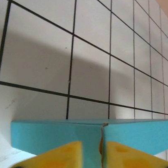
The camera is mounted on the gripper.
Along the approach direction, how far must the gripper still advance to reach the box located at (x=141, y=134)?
In the pointing direction, the distance still to close between the jaws and the box located at (x=141, y=134) is 1.1 inches.

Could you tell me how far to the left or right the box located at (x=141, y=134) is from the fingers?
Measured sideways from the fingers, the position of the box located at (x=141, y=134) is 1.4 inches to the right.

